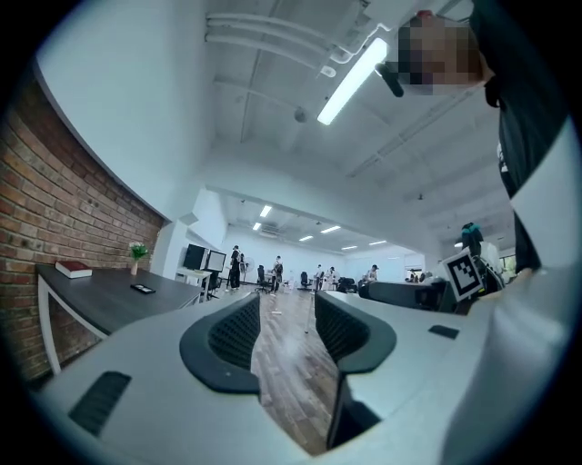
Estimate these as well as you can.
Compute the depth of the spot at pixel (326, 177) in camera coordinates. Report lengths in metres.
2.782 m
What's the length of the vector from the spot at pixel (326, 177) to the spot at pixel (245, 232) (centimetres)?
397.6 cm
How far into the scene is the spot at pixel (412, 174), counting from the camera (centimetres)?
257.2 cm
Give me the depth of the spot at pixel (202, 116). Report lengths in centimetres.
131.7 cm
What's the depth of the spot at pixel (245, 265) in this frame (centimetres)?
531.5 cm
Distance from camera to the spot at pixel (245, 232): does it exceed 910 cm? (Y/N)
N
